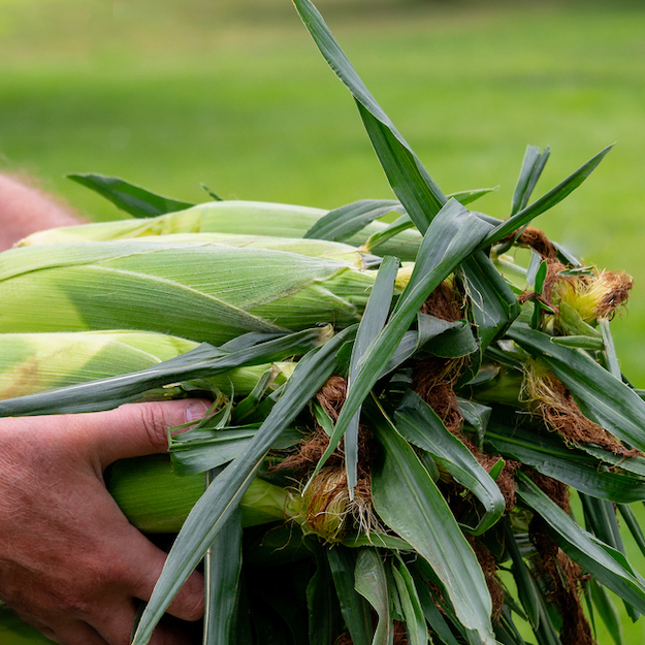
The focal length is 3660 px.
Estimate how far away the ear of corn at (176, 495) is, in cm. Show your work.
Edge pixels: (117, 504), (287, 490)
Real size ~ 7.8 cm
Size in pixels = sqrt((287 - 117)**2 + (504 - 490)**2) = 171 px
Distance = focal length * real size / size in pixels = 3660 * 7.8 / 171 = 166.9 cm
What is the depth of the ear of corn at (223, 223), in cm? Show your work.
Edge pixels: (32, 233), (419, 248)
Real size ~ 18.5 cm
Size in pixels = sqrt((419 - 32)**2 + (248 - 233)**2) = 387 px
Distance = focal length * real size / size in pixels = 3660 * 18.5 / 387 = 175.0 cm
